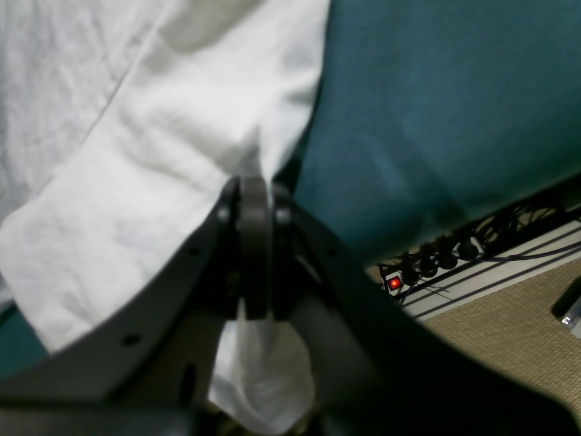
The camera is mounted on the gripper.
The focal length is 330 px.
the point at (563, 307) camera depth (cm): 64.8
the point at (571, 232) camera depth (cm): 62.2
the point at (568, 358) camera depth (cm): 65.8
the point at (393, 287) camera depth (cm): 76.4
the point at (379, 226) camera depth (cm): 11.6
